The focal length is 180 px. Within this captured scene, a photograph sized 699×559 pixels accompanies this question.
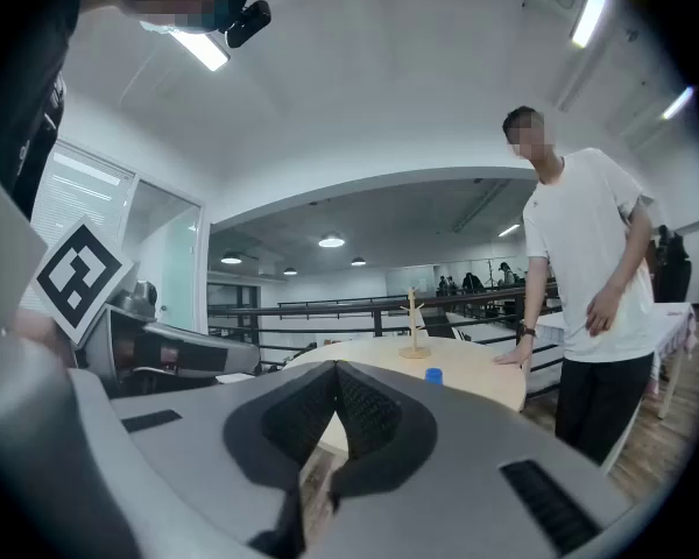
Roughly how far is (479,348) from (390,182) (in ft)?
5.121

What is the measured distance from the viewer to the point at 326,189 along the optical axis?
1.624m

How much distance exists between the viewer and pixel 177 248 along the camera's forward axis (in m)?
1.583

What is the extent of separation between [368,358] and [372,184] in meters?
1.544

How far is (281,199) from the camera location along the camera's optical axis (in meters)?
1.705

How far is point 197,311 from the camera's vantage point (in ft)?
5.417

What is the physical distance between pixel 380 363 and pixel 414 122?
7.375ft

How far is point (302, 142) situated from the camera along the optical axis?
173.5cm

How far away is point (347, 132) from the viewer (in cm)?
161.0

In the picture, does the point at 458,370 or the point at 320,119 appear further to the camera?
the point at 320,119

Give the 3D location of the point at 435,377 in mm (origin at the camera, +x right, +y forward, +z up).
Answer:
(238, 428, -272)

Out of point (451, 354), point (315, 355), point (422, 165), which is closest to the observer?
point (451, 354)

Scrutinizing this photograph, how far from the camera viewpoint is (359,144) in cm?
157.0

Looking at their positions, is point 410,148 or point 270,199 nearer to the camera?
point 410,148

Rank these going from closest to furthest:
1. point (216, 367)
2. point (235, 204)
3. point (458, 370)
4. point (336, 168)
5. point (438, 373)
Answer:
point (216, 367) → point (438, 373) → point (458, 370) → point (336, 168) → point (235, 204)

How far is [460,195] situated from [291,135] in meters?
4.205

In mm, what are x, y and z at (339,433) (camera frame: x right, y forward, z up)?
(-18, 319, -343)

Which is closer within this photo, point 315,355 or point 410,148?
point 315,355

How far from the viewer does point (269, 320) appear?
267.77 inches

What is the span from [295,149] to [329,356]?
2.211 meters

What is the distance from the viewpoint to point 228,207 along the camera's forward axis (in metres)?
1.898

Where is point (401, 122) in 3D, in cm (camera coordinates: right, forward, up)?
(58.1, 148.5, 168.4)

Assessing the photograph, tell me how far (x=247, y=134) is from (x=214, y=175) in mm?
732
